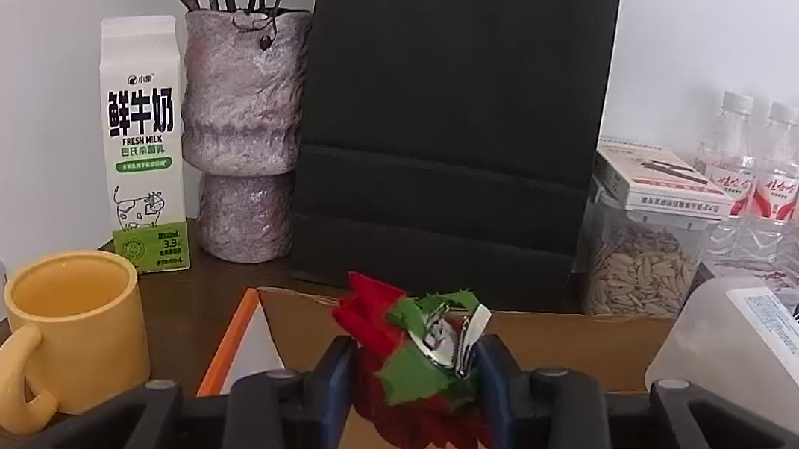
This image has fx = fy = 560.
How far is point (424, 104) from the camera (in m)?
0.465
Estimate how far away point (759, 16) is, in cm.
49.2
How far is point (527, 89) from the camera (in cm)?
44.5
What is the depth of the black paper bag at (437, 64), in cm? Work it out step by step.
Actual span ≈ 25.1 cm
Endpoints: (310, 46), (605, 88)
Apparent span = √((605 - 310)² + (88 - 46)²) = 298 px
Depth = focal length × actual span / apparent span = 560 × 25.1 / 298 = 47.2 cm
